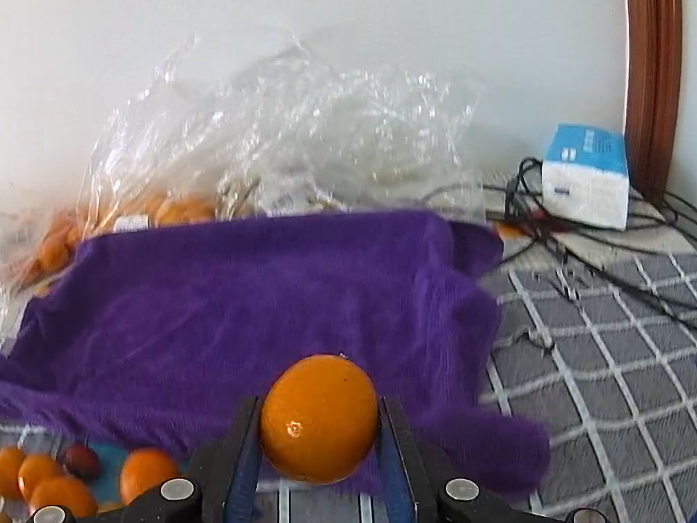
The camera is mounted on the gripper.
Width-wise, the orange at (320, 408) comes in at 2.9 centimeters.
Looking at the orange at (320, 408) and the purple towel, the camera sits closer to the orange.
